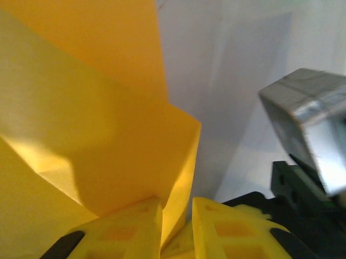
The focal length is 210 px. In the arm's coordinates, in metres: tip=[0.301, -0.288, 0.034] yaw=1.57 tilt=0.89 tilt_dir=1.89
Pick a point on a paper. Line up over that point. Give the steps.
Paper: at (108, 135)
Where the gripper would land: (157, 198)
Offset right in the image ≈ -0.021 m
Offset up in the image ≈ 0.035 m
Image right, in the arm's axes = (cos(yaw), sin(yaw)) = (cos(1.57), sin(1.57)) = (0.001, 1.000)
Image up, in the arm's axes = (-sin(yaw), cos(yaw)) = (-1.000, 0.001)
Move = offset right * image right + offset up * image up = -0.021 * (0.001, 1.000) + 0.035 * (-1.000, 0.001) = (-0.035, -0.021) m
Goal = tip + move = (0.301, -0.288) + (-0.035, -0.021) = (0.266, -0.309) m
Length of the move = sqrt((-0.035)^2 + (-0.021)^2) = 0.041 m
Lined up already (within 0.02 m)? 0.041 >= 0.02, so no
